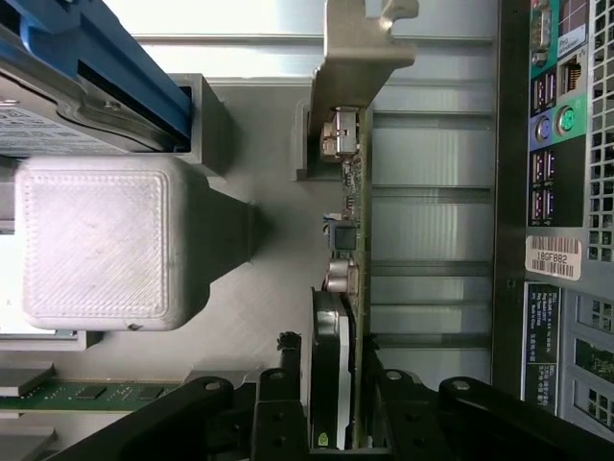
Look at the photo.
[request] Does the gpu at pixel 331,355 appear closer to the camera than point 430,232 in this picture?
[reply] yes
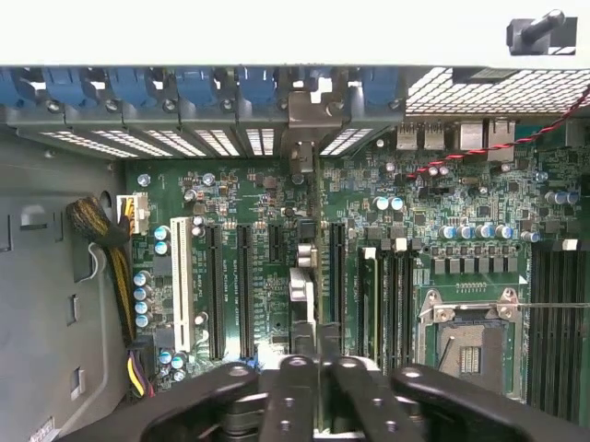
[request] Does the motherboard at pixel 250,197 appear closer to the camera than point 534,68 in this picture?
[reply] no
